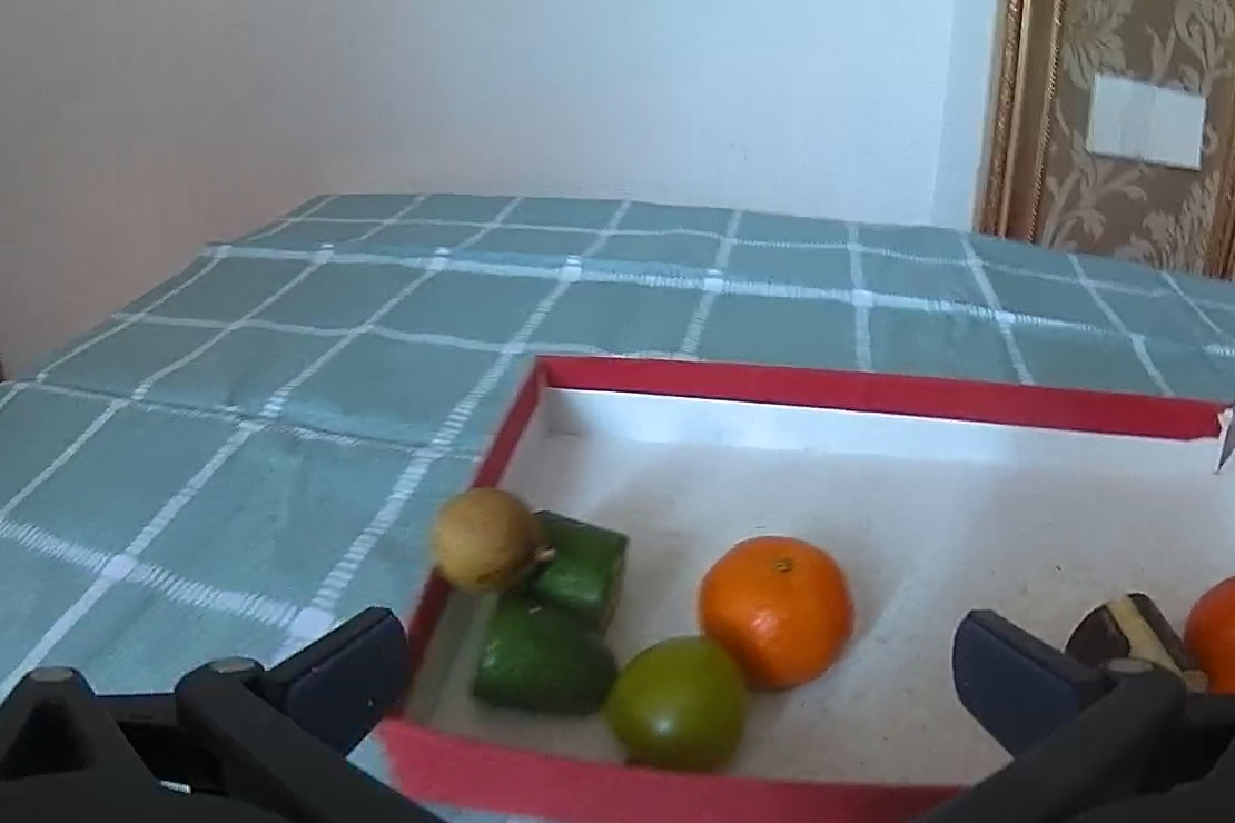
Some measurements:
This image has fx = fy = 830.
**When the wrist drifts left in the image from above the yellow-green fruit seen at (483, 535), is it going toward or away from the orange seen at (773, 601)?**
away from

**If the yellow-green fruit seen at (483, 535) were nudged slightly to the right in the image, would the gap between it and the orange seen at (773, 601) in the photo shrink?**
yes

